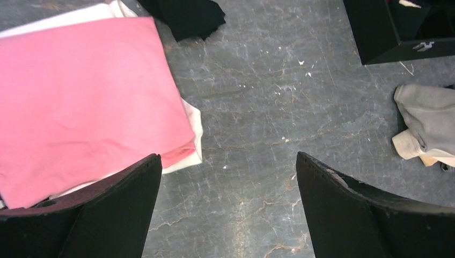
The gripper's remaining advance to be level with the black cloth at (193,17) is 0.25 m.
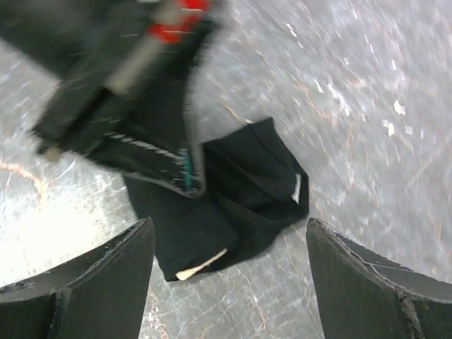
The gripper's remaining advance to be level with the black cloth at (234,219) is 0.05 m.
